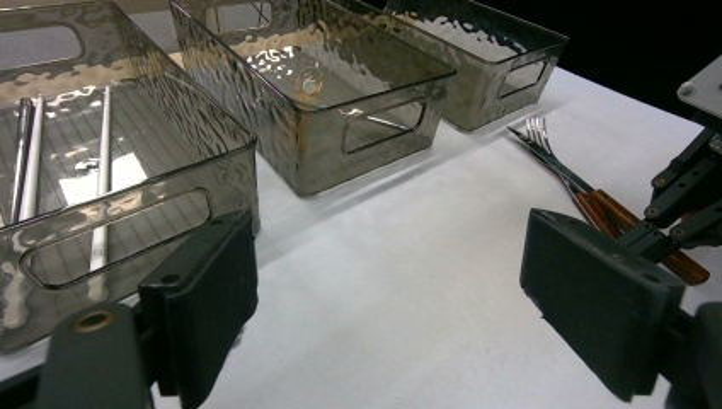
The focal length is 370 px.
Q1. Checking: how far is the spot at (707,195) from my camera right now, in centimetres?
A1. 24.1cm

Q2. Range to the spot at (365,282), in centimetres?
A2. 24.0cm

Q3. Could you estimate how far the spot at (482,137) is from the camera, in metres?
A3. 0.384m

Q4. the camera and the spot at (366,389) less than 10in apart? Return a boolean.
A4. True

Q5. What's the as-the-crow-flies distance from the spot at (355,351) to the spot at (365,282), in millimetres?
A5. 47mm

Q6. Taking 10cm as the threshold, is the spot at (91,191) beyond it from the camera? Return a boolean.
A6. True

